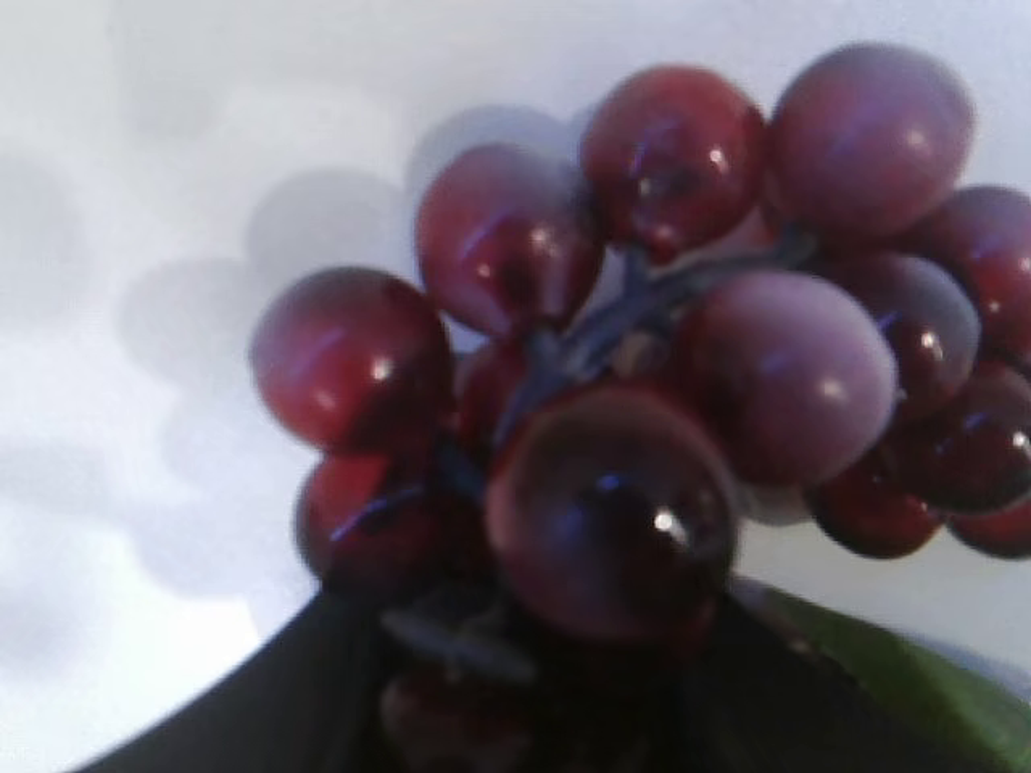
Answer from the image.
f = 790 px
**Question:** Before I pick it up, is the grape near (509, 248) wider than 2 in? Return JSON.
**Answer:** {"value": false}

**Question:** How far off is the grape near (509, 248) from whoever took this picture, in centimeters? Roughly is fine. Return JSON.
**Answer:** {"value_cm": 8}

